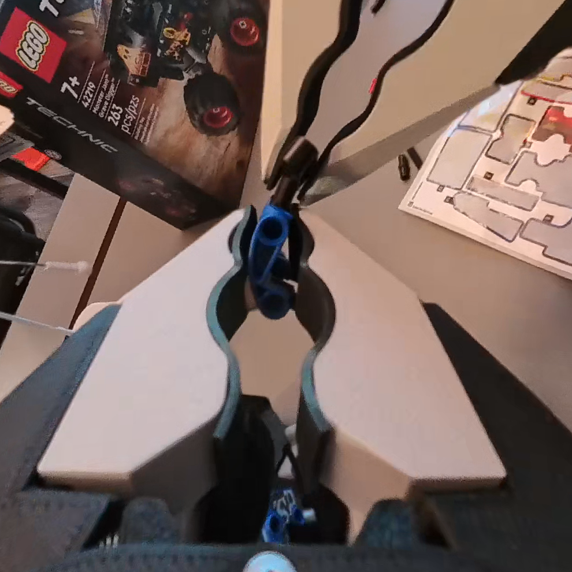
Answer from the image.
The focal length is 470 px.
**Question:** How much is the distance from the lego box @ (133,25) to the blue lego beam @ (268,262)? A rough figure will do.
**Answer:** Looks like 26 centimeters.

**Question:** Tell me how far into the scene the lego box @ (133,25) sits, measured from the camera. A rough figure will do.
**Answer:** Approximately 29 centimeters.

**Question:** What's the distance to the blue lego beam @ (268,262) from the camera position? A rough figure will do.
**Answer:** Looks like 11 centimeters.

**Question:** Work out how far the spot at (149,377) is from the camera's viewpoint. A rough figure will do.
**Answer:** I'd say 8 centimeters.

**Question:** Now determine: the spot at (4,292) or the spot at (542,287), which is farther from the camera?
**Answer:** The spot at (4,292) is the more distant one.

